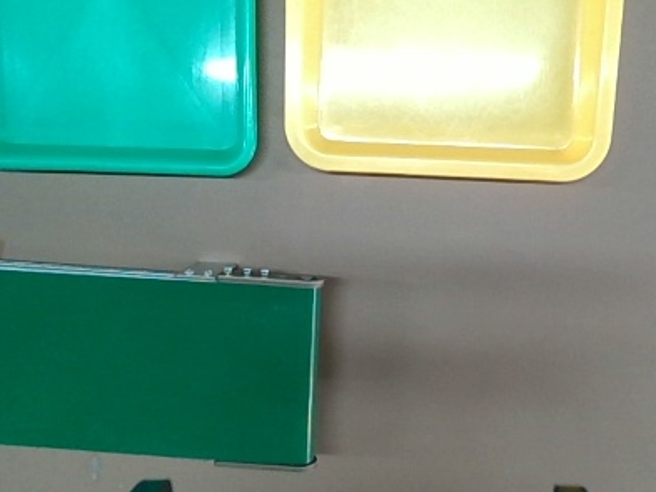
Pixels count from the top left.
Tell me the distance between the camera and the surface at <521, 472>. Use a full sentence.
From the look of it, the surface at <521, 472> is 57.5 cm from the camera.
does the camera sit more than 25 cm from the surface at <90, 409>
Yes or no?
Yes.
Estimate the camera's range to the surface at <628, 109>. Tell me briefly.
The surface at <628, 109> is at a depth of 51.7 cm.
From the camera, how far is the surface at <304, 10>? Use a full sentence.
From the viewpoint of this photo, the surface at <304, 10> is 52.6 cm away.
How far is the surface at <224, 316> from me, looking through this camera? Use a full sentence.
From the viewpoint of this photo, the surface at <224, 316> is 52.1 cm away.
